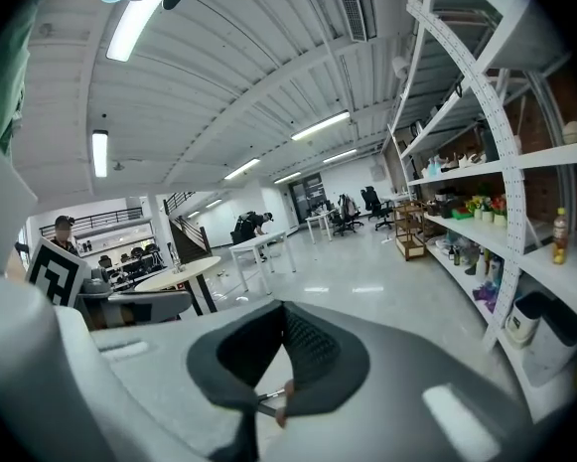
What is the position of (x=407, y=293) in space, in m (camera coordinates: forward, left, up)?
(1.157, -1.135, -0.599)

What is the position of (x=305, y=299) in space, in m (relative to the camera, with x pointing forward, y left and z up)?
(1.668, -0.200, -0.804)

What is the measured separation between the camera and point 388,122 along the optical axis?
321.7 centimetres

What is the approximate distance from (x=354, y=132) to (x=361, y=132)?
1.600ft

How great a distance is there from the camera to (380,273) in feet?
5.484

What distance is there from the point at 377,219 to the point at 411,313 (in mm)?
4586

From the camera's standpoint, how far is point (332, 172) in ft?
16.463

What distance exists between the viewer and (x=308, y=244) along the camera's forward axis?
418.5cm

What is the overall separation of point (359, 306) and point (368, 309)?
0.105 m

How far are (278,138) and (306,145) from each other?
3.483ft

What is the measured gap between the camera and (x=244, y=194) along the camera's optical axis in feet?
16.501

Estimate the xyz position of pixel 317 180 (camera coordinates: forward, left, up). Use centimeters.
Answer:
(514.5, -103.6, 180.9)

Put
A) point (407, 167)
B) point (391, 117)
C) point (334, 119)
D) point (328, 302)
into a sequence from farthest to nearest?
point (391, 117) → point (334, 119) → point (407, 167) → point (328, 302)

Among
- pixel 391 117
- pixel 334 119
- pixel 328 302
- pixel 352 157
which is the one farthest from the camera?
pixel 352 157

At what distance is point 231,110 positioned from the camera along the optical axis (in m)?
1.767

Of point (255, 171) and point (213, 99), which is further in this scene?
point (255, 171)

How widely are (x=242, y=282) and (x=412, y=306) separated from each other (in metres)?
2.178

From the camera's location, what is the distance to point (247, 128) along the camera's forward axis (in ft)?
8.273

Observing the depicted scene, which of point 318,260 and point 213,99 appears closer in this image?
point 213,99

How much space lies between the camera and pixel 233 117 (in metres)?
1.820

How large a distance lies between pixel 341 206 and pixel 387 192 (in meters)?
2.177

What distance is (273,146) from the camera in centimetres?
359.6

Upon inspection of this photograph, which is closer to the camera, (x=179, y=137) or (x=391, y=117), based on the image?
(x=179, y=137)
